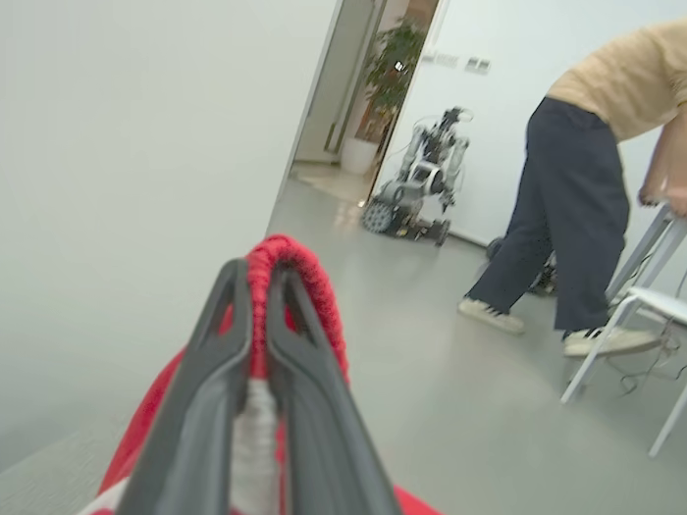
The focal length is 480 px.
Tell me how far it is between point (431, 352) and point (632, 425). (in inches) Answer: approx 29.6 inches
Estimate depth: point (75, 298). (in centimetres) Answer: 64.1 centimetres, roughly.
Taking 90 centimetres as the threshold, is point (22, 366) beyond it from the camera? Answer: Nope.
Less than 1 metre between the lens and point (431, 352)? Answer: Nope.
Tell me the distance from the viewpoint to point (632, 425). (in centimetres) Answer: It's about 198.5 centimetres away.
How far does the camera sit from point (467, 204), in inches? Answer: 156.5 inches or so.
